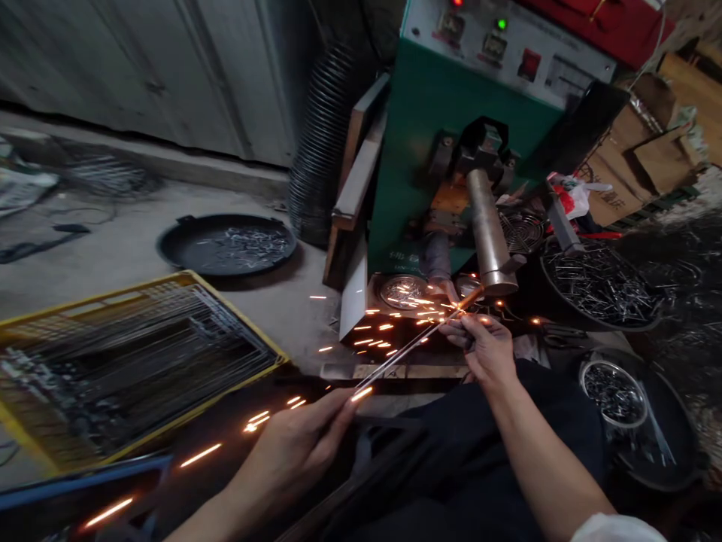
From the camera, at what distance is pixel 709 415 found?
0.595 meters

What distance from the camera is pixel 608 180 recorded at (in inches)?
24.89

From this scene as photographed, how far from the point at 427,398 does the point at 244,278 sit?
3.219ft

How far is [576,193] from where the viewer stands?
0.479 metres

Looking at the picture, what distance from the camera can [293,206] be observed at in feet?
3.710

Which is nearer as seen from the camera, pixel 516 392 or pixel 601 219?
pixel 516 392

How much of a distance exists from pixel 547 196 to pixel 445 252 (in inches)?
10.71

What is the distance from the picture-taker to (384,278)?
3.044ft

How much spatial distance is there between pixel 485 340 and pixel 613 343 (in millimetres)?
766

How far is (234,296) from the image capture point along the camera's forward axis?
1.245 metres

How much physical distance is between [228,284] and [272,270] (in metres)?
0.185

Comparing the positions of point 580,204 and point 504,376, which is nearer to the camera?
point 504,376

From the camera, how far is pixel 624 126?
0.515 m

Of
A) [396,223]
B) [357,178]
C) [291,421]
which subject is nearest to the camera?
[291,421]

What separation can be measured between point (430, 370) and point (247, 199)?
1343 millimetres

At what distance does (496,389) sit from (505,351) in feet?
0.203

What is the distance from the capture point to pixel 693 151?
419 mm

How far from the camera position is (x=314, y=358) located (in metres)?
0.980

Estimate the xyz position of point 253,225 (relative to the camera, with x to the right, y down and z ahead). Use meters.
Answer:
(-0.422, -0.270, 1.323)

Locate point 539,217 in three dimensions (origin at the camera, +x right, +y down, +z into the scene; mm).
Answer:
(427, -181, 470)

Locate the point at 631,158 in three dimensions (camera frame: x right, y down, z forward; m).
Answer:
(0.934, -0.553, 0.545)

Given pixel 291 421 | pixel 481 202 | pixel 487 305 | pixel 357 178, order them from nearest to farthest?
pixel 291 421 → pixel 481 202 → pixel 357 178 → pixel 487 305

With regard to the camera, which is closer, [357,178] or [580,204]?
[357,178]
